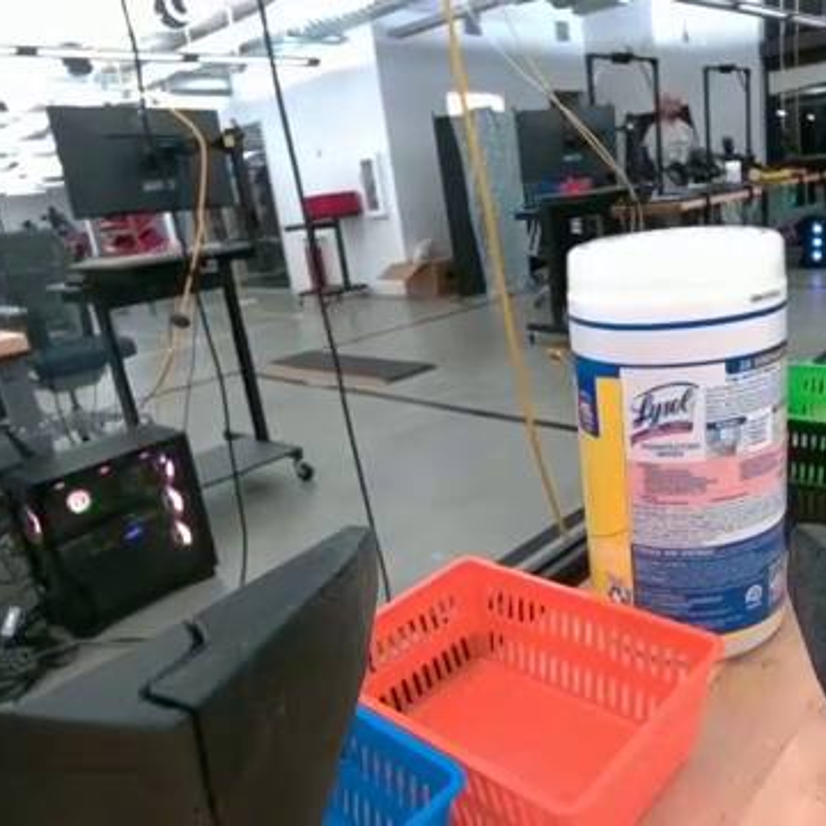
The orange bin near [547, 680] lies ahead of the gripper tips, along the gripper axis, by 21 cm.
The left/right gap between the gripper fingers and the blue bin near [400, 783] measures 5 cm to the left.
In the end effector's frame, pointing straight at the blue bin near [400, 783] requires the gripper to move down.
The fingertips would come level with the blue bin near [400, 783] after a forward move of 11 cm.
